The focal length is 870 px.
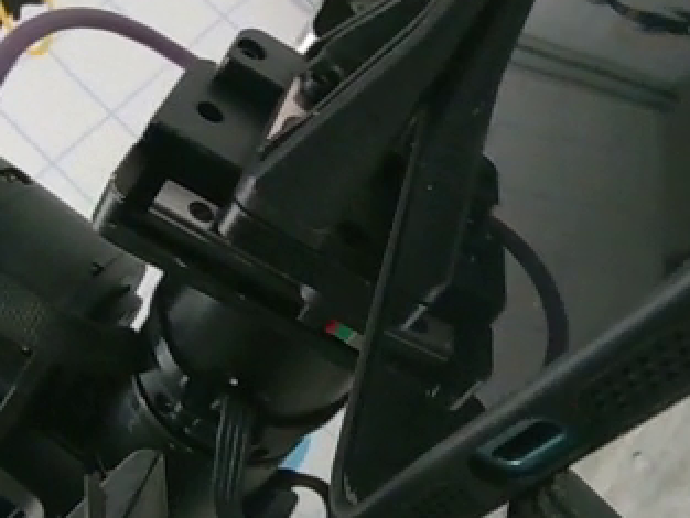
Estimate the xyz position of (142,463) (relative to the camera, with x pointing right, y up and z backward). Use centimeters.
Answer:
(-2.1, -2.1, -9.1)

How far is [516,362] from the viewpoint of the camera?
85 millimetres

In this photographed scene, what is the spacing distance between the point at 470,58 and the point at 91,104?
2.332ft

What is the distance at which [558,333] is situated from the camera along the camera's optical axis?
7.8cm

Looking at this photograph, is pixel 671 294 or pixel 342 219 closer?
pixel 671 294

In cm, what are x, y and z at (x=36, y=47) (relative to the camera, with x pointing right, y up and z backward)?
(-29.7, 20.3, -80.5)

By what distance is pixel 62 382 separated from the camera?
0.24 m

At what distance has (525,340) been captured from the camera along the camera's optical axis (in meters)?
0.09

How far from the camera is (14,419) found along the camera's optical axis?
0.803 feet

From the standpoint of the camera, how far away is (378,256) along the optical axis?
17.8 cm

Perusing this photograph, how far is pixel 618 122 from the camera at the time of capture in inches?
3.49

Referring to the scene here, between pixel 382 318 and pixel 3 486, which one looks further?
pixel 3 486

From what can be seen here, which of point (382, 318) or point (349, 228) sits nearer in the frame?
point (382, 318)

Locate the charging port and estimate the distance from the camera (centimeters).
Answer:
[523,448], 8.0 centimeters

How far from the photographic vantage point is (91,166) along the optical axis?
799 millimetres

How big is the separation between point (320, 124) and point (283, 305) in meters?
0.04

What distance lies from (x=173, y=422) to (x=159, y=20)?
27.55 inches

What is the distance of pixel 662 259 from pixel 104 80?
0.81m
